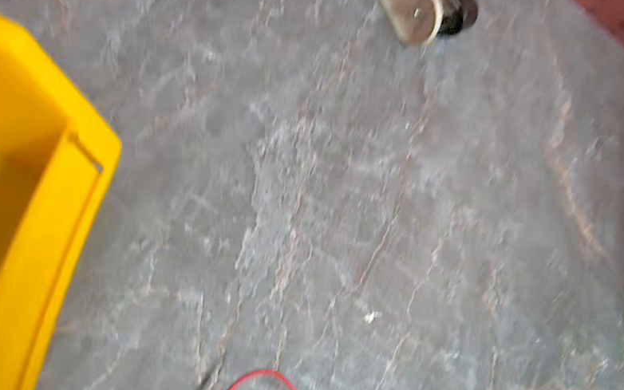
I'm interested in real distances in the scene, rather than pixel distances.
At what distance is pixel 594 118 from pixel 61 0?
40.0 cm

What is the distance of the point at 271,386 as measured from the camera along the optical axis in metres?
0.248

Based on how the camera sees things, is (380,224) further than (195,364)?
Yes

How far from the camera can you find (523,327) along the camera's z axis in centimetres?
32.5

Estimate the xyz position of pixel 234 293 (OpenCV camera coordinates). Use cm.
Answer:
(-3.7, 4.3, 25.7)

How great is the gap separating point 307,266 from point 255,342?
0.150 feet

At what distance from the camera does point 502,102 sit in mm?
399

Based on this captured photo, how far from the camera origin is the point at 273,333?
0.258 meters

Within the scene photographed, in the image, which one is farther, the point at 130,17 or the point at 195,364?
the point at 130,17

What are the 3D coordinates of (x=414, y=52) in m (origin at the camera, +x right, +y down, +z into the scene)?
(0.072, -0.096, 0.378)

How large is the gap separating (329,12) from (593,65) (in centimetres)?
26.2

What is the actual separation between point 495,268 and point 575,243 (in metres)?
0.080

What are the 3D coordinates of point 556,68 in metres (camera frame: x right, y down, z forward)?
(0.203, -0.100, 0.447)

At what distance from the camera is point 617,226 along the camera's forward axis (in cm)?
39.9

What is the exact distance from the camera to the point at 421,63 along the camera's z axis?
0.377m

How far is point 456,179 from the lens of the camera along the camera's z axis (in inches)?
13.72

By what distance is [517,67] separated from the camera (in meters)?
0.424

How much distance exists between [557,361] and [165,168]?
0.814ft

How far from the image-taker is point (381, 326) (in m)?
0.284

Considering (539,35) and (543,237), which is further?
(539,35)

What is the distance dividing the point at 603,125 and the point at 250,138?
0.311m

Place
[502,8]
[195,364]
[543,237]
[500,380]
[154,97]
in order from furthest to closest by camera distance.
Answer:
[502,8] → [543,237] → [500,380] → [154,97] → [195,364]

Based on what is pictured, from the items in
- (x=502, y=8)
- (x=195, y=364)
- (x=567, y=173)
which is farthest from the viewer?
(x=502, y=8)
